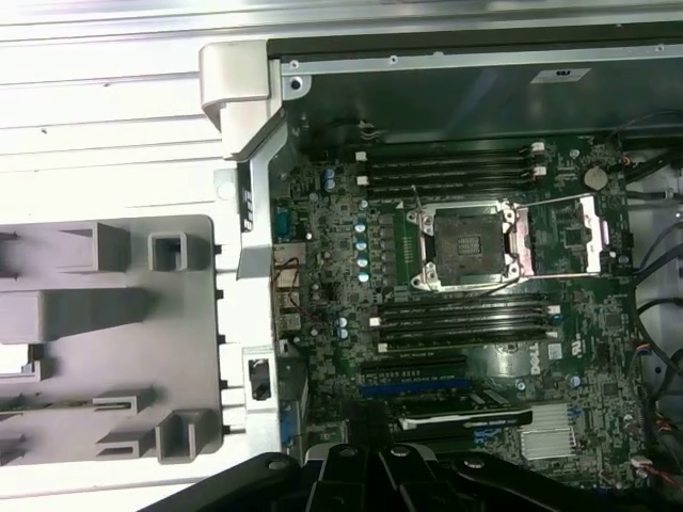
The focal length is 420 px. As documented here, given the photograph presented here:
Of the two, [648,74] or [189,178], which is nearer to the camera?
[648,74]

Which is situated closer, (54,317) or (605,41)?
(605,41)

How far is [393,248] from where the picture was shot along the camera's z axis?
0.354 m

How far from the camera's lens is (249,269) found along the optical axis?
21.1 centimetres

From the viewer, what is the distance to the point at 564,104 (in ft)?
0.984

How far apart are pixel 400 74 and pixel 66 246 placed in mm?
318

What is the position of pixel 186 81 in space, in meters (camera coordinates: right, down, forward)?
(-0.139, -0.164, 0.380)

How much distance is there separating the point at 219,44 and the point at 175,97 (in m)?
0.194

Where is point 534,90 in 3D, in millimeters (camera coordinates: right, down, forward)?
(127, -112, 274)

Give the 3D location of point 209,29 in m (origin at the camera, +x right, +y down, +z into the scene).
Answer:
(-0.119, -0.213, 0.383)

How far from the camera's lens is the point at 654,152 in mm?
383

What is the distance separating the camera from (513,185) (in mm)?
362

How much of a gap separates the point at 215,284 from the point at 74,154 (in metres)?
0.174

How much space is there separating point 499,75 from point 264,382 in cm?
21.3

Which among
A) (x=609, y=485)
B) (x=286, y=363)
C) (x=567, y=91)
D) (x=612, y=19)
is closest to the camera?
(x=567, y=91)

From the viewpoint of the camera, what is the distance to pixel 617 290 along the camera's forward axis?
0.363 m

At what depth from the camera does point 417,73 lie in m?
0.221

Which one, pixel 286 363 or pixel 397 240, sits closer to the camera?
pixel 286 363

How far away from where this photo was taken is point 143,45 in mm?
382

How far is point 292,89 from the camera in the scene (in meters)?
0.215

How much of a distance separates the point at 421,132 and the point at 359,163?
2.28 inches

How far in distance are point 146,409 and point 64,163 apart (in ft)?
0.758

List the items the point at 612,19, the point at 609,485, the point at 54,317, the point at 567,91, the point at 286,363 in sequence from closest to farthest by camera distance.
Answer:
the point at 54,317, the point at 567,91, the point at 286,363, the point at 609,485, the point at 612,19
